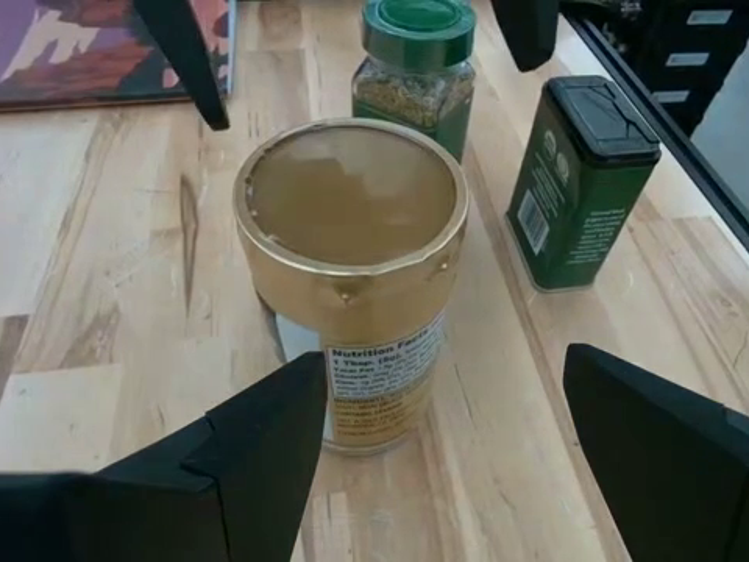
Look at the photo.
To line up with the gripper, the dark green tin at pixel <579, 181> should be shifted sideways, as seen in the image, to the left.
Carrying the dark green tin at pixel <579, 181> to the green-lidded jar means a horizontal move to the left in the frame.
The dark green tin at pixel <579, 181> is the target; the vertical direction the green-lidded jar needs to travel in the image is down.
